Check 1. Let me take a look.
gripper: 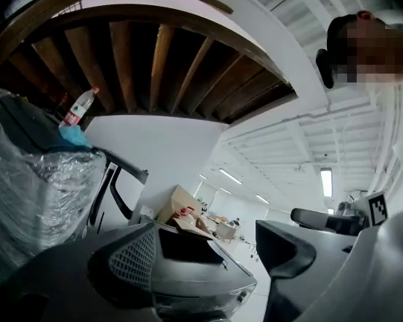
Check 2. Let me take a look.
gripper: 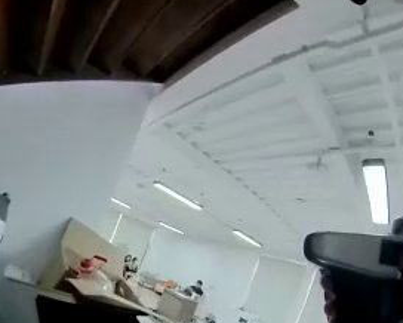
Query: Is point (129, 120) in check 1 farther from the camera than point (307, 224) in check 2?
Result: no
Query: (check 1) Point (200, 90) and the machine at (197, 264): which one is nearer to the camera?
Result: machine at (197, 264)
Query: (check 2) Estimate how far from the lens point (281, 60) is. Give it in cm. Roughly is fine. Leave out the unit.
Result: 147
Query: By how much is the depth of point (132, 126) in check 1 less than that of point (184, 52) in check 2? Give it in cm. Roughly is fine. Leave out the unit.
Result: 42
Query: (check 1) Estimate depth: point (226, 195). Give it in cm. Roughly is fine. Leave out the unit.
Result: 675
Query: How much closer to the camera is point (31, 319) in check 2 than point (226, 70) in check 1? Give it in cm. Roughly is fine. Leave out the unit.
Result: 47
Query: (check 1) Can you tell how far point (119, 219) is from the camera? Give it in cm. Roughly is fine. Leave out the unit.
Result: 82
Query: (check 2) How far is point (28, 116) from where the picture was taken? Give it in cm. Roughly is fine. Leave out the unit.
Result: 123
